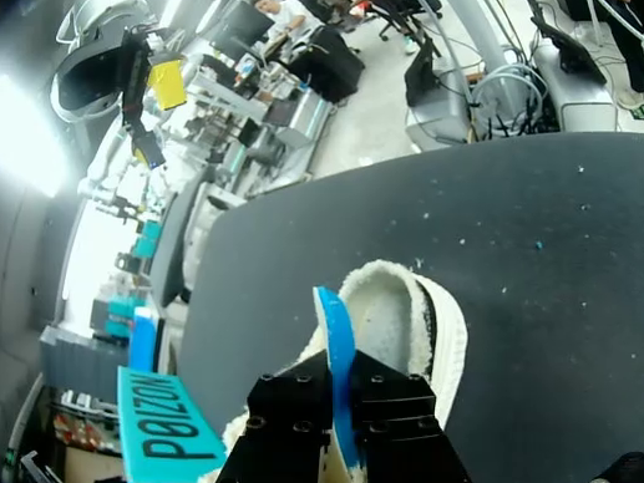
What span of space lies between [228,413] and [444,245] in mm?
345

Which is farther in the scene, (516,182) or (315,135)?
(315,135)

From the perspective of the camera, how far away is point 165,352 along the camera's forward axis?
3.454 ft

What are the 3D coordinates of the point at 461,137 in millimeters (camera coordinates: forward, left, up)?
(795, -488, 382)

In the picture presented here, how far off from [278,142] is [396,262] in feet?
7.194

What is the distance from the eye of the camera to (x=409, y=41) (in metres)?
1.648

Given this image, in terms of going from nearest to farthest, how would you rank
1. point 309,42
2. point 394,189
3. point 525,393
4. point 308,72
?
point 525,393
point 394,189
point 309,42
point 308,72

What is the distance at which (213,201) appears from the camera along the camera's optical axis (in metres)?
1.238

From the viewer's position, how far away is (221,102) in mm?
1769

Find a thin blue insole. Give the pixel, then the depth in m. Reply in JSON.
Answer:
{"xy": [334, 352], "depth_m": 0.091}

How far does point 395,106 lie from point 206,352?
5.283 ft

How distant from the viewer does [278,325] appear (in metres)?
0.274

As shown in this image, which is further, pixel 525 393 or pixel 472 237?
pixel 472 237

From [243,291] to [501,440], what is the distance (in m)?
0.347

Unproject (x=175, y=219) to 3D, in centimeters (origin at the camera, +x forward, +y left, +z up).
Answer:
(140.5, 88.3, 14.3)

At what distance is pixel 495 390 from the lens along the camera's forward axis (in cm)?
10.8

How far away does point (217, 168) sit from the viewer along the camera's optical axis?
289.5 centimetres

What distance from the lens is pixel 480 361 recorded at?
122 millimetres
